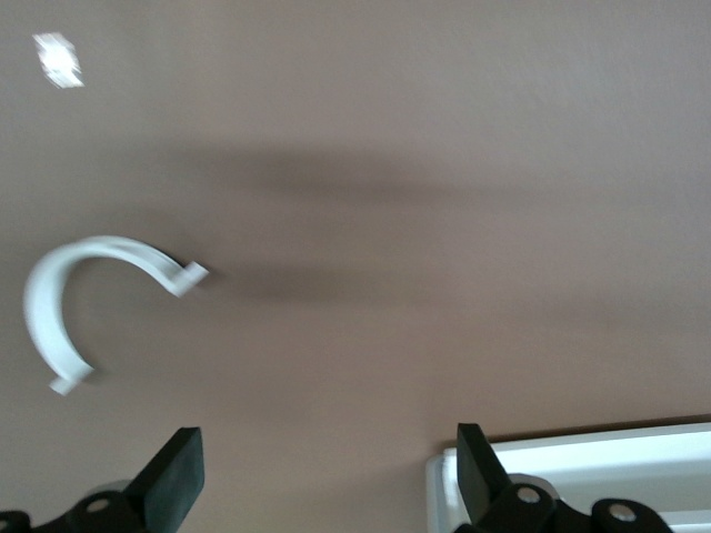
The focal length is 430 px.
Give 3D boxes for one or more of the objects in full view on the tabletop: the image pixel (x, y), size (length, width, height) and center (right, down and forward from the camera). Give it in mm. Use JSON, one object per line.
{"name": "white curved plastic part", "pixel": [43, 311], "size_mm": [201, 104, 21], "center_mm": [-238, 27, 390]}

